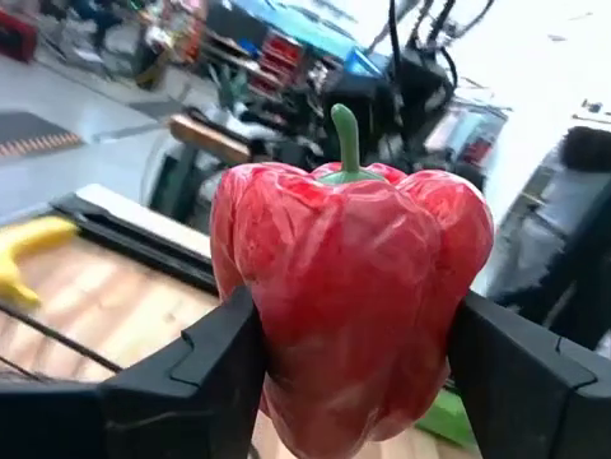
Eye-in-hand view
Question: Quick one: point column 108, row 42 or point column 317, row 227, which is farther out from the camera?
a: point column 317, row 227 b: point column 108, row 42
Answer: b

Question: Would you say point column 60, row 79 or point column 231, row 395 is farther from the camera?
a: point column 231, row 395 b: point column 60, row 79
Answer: b

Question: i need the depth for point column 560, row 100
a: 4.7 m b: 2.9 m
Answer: a

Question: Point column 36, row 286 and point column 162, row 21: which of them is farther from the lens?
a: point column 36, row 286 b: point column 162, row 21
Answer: b

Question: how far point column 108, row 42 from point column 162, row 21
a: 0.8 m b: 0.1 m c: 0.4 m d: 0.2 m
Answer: a

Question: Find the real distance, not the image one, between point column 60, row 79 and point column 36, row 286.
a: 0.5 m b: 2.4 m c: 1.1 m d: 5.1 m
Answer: d

